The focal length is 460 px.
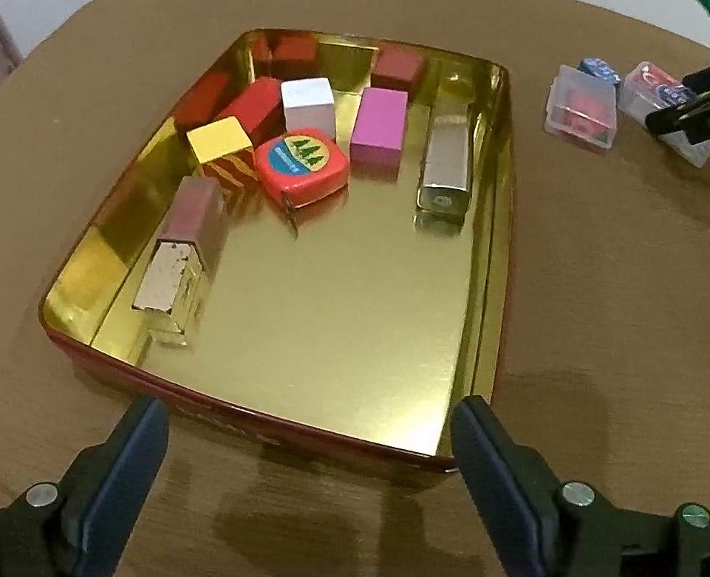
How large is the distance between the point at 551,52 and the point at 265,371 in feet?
1.221

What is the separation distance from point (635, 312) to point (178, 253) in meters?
0.233

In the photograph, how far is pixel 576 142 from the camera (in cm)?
27.8

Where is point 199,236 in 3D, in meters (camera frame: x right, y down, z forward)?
(-0.070, -0.024, 0.197)

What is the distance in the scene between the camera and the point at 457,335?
204 mm

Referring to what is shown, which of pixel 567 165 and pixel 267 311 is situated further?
pixel 567 165

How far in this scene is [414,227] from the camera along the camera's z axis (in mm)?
230

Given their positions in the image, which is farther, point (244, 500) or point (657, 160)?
point (657, 160)

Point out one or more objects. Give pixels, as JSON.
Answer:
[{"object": "tin", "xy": [489, 193]}]

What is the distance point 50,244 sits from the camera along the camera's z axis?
0.715 ft

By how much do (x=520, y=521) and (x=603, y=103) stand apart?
0.981ft

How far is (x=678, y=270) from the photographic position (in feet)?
0.740

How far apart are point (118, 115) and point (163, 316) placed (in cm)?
19.7

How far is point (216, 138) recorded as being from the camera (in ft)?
0.706

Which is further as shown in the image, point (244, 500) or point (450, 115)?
point (450, 115)

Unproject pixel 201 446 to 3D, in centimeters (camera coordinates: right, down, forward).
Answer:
(-6.1, 6.4, 16.7)

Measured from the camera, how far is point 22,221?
227 millimetres

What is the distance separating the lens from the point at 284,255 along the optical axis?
0.725 ft
